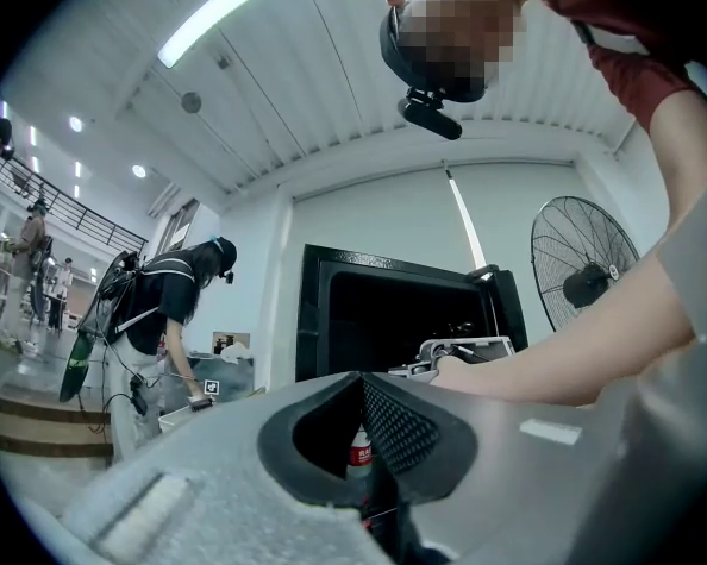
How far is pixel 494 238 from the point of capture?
1.206 metres

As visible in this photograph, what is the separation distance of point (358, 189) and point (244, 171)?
1.509 metres

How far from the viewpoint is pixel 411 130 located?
1.455 metres

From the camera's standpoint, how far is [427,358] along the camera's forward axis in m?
0.217

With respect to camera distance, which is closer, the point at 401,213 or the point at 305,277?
the point at 305,277

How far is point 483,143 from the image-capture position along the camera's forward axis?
1.297 m

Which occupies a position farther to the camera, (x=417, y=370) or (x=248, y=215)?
(x=248, y=215)

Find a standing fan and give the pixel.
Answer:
(581, 277)

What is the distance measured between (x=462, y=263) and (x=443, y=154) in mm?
1199

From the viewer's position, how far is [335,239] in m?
1.645

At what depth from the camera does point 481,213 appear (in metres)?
1.300

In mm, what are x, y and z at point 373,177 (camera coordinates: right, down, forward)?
(206, -1122, 1760)

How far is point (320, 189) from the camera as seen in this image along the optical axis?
193.7cm

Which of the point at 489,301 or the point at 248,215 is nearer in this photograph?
the point at 489,301

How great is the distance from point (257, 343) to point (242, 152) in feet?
6.821

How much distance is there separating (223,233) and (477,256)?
285.8 cm

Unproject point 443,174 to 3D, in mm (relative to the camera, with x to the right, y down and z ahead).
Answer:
(899, -1098, 1540)

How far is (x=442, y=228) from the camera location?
136.7 centimetres
